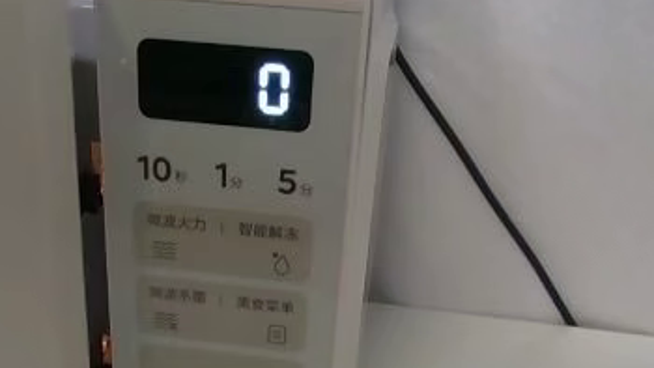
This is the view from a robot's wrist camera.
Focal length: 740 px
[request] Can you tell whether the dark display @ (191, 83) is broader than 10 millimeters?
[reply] yes
